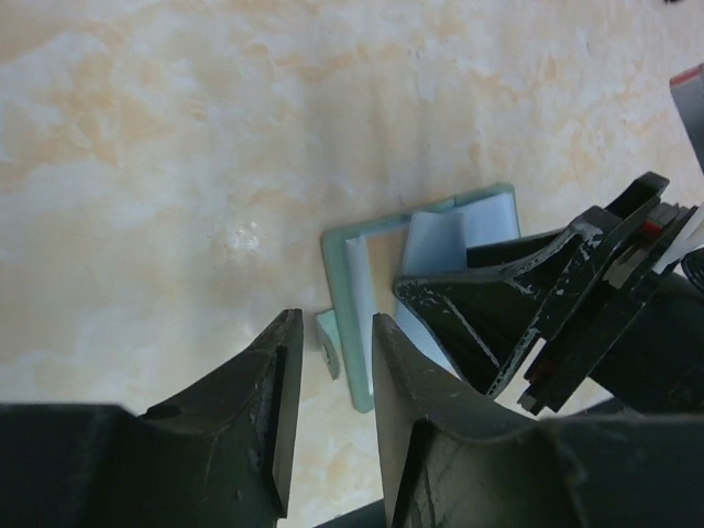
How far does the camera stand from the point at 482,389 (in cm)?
23.4

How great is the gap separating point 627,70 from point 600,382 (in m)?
0.351

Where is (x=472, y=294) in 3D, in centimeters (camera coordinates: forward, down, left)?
(22.9, 1.4, -5.7)

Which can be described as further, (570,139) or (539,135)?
(570,139)

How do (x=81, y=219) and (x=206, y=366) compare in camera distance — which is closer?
(x=81, y=219)

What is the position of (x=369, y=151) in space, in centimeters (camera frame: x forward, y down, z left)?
(26.8, -6.3, -0.9)

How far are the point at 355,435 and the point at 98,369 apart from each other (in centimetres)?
14.4

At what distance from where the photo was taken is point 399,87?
27.9 centimetres

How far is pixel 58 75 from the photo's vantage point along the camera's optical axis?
0.587 ft

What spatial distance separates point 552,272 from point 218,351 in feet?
0.496

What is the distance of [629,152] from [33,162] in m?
0.462

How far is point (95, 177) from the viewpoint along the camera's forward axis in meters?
0.188

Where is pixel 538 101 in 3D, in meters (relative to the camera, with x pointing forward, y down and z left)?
(0.357, -0.121, -0.138)

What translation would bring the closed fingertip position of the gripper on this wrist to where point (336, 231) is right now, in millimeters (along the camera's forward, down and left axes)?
(108, -37, 3)

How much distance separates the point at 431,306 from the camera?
0.823 feet

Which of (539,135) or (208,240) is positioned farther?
(539,135)

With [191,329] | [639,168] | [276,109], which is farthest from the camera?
[639,168]

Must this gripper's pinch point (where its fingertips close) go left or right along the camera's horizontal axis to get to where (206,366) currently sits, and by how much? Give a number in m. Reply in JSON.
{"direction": "left", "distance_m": 0.062}

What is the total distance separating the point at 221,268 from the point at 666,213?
188mm

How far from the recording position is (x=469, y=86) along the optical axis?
31.3 cm

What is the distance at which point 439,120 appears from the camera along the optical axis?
0.299 meters

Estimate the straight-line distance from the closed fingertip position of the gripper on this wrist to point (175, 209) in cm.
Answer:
10.3

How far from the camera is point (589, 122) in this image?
398 millimetres

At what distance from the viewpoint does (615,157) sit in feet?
1.396

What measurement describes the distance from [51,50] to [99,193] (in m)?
0.057

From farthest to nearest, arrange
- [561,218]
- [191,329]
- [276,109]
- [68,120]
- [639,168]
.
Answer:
[639,168] → [561,218] → [276,109] → [191,329] → [68,120]

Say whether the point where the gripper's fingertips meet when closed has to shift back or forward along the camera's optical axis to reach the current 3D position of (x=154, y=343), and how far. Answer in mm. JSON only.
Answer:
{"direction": "forward", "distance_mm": 55}
